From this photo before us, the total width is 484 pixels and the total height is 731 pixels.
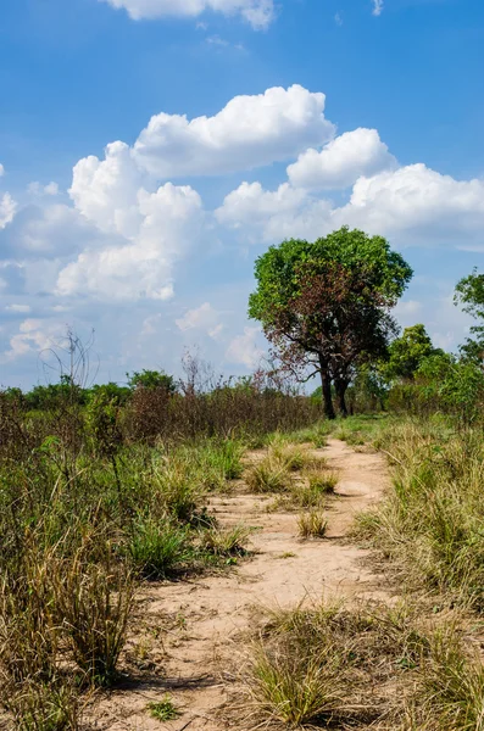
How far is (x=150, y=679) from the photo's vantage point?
362cm

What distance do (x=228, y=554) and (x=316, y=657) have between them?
2.72 meters

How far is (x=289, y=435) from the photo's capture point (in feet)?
50.5

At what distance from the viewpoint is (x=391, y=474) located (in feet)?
26.4

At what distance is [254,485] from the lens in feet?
30.3

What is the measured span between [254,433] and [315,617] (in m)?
11.5

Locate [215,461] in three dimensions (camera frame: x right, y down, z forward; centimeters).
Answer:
(-41, 146, 1013)

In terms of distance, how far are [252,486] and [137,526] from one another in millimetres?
3552

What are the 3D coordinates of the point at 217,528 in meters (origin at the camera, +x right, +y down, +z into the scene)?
(-0.26, 1.70, 6.96)

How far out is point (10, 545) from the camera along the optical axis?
14.3ft

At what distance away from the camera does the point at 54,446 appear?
22.6 ft

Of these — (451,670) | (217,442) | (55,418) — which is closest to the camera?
(451,670)

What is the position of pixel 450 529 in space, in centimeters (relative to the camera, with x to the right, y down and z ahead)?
(163, 128, 519)

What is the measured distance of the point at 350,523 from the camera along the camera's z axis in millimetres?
7188

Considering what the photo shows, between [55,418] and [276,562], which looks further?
[55,418]

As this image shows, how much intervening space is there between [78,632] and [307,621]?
1.31 m

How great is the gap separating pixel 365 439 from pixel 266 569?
9777mm

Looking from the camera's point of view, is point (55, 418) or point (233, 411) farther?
point (233, 411)

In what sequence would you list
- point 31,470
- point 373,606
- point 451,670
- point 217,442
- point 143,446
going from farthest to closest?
point 217,442
point 143,446
point 31,470
point 373,606
point 451,670

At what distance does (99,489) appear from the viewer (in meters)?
6.25

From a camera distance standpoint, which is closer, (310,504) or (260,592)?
(260,592)

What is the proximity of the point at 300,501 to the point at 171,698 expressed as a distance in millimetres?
5014

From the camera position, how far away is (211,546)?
6.15 metres
